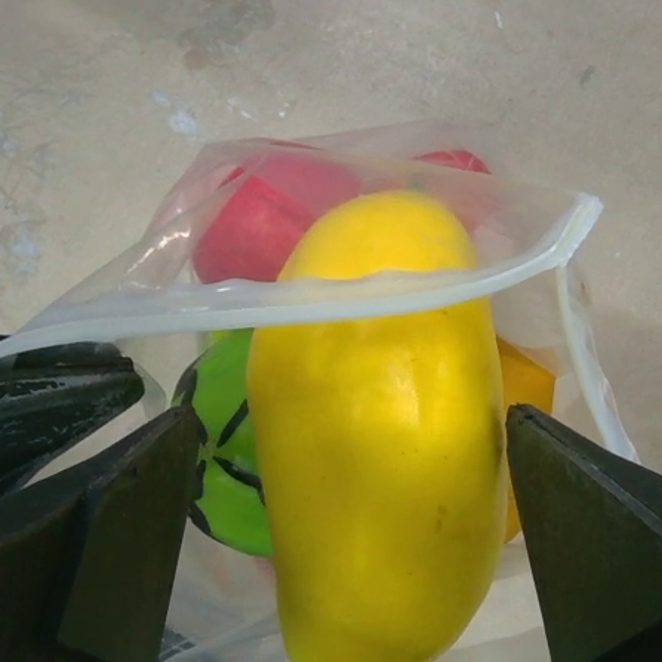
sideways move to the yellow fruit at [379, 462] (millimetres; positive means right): 6
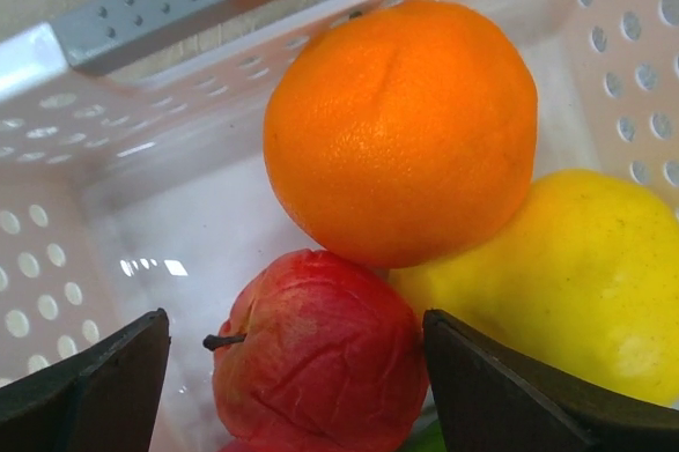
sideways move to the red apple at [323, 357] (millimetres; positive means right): 8
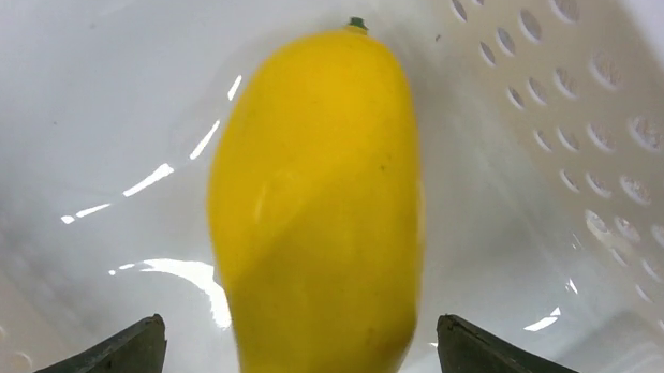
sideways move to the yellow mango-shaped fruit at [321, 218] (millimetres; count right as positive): 6
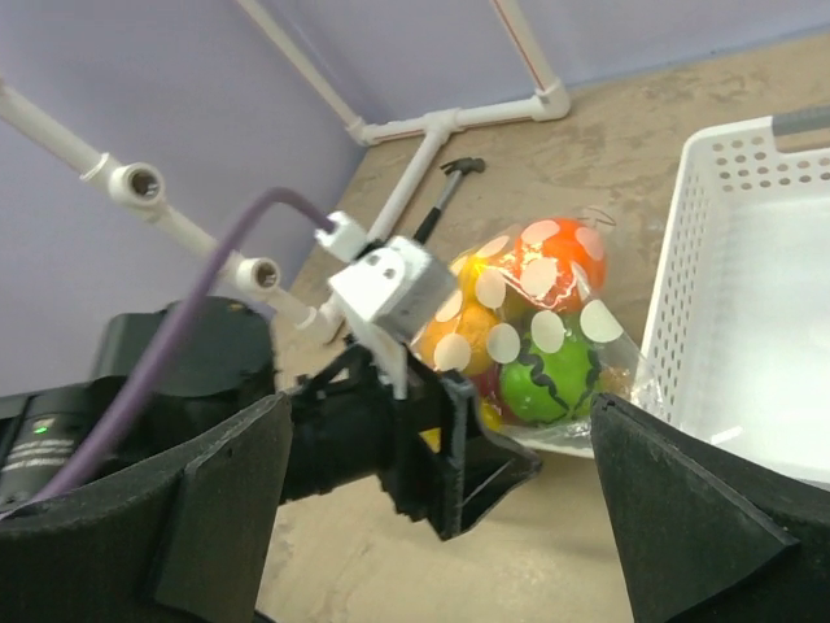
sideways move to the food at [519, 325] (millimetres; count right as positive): 55
